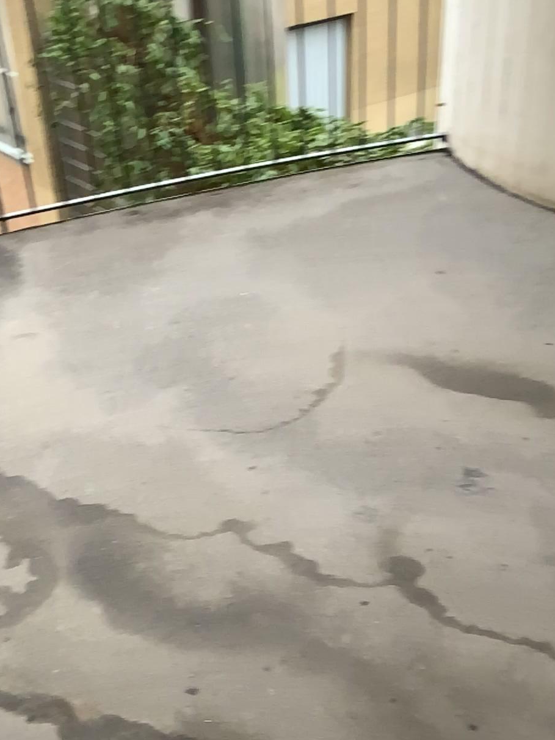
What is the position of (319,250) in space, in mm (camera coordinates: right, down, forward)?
(142, -414, 3415)

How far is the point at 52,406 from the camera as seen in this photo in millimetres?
2579

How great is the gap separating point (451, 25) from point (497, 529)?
272cm

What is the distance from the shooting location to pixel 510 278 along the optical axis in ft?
10.4

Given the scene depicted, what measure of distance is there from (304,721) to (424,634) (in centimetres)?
31

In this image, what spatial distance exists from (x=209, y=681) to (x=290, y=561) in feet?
1.17

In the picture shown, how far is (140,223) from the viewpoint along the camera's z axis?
3.74m

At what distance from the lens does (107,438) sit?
2.44m

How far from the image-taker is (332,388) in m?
2.61

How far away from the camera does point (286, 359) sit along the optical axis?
9.03 feet

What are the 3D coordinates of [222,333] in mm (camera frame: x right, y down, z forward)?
(-164, -110, 2909)

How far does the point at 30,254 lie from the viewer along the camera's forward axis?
349 centimetres

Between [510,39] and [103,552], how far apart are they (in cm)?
254

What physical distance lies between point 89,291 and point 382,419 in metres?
1.21

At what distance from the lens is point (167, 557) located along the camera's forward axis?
6.67 feet

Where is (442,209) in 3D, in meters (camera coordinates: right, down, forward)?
(0.61, -0.60, 3.69)

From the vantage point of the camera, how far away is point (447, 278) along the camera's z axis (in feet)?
10.4
